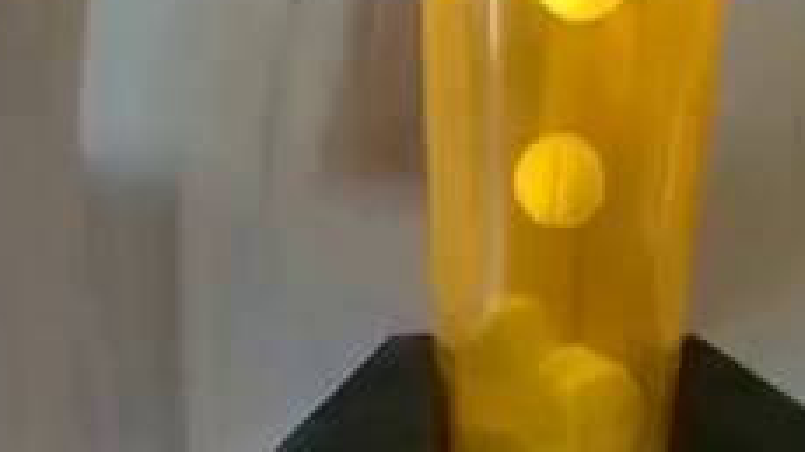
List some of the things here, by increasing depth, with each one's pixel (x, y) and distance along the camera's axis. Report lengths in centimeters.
yellow pill: [561, 180], 8.7 cm
yellow pill: [512, 338], 9.0 cm

